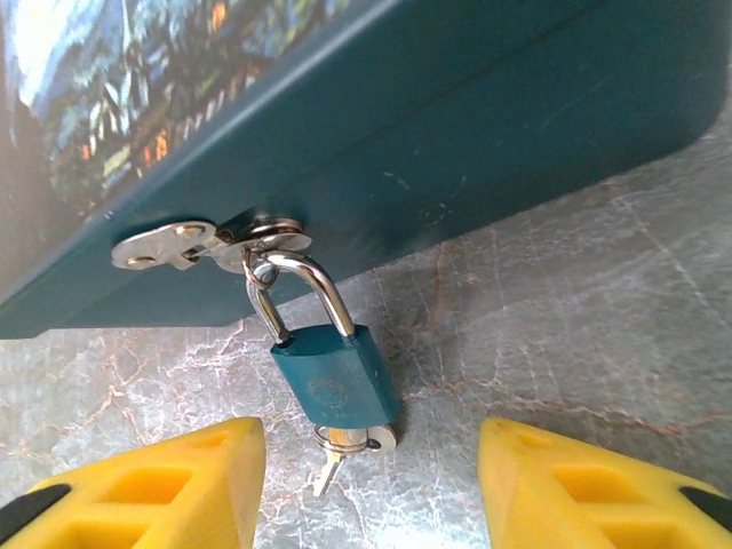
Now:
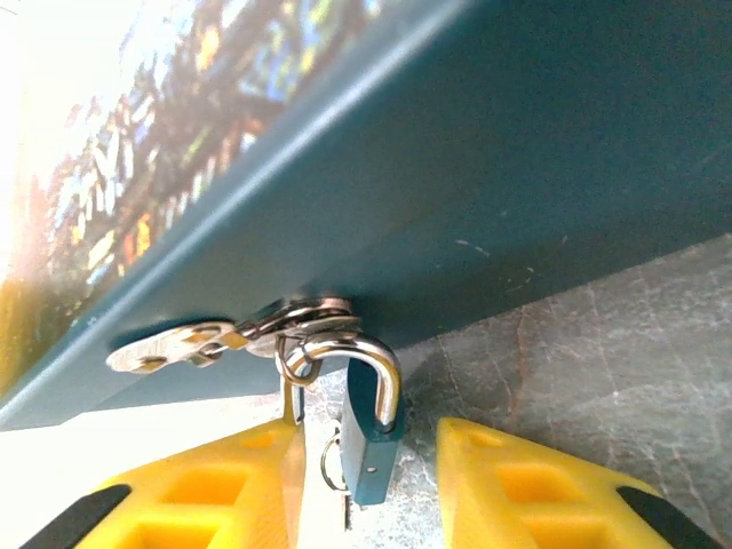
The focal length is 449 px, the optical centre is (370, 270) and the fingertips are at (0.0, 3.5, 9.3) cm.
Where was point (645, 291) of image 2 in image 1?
[530, 229]
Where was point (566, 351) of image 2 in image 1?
[472, 277]
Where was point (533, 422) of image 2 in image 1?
[445, 334]
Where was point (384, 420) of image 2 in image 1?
[344, 332]
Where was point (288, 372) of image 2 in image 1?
[254, 277]
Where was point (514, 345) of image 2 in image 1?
[433, 275]
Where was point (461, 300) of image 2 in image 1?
[393, 233]
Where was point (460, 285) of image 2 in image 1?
[391, 218]
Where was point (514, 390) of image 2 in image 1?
[432, 310]
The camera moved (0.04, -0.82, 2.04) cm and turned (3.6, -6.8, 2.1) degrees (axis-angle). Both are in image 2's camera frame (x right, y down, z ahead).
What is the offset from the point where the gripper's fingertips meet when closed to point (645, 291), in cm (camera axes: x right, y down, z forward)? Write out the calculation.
Same point in image 1: (530, 229)
Lens distortion: small
With the camera's turn undone = (530, 229) rotated by (-3.6, 6.8, -2.1) degrees = (591, 249)
Disparity in x = 591 - 645 = -54 px
Pixels from centre = 591 - 370 = 221 px
Depth = (focal length × move right - pixels from centre × move ahead) / disparity = (449 × 0.04 - 221 × 2.04) / (-54) = (17.96 - 450.84) / (-54) = -432.88 / (-54) = 8.0 cm
Right of the camera = (x - centre x) × depth / focal length = (645 - 370) × 8.0 / 449 = 4.9 cm
Down from the camera = (y - centre y) × depth / focal length = (291 - 270) × 8.0 / 449 = 0.4 cm
From the fingertips = (right, down, depth) - fingertips = (4.9, 0.4, 8.0) - (0.0, 3.5, 9.3) = (4.9, -3.1, -1.3) cm
Is that point where the fingertips would close? no
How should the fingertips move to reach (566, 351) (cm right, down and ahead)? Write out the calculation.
Same point in image 1: (472, 277)
Lens distortion: small
With the camera's turn undone = (472, 277) rotated by (-3.6, 6.8, -2.1) degrees = (531, 301)
Disparity in y = 301 - 351 = -50 px
Pixels from centre = 301 - 270 = 31 px
Depth = (focal length × move down - pixels from centre × move ahead) / disparity = (449 × (-0.82) - 31 × 2.04) / (-50) = (-368.18 - 63.24) / (-50) = -431.42 / (-50) = 8.6 cm
Right of the camera = (x - centre x) × depth / focal length = (566 - 370) × 8.6 / 449 = 3.8 cm
Down from the camera = (y - centre y) × depth / focal length = (351 - 270) × 8.6 / 449 = 1.6 cm
From the fingertips = (right, down, depth) - fingertips = (3.8, 1.6, 8.6) - (0.0, 3.5, 9.3) = (3.8, -1.9, -0.7) cm
Is that point where the fingertips would close? no
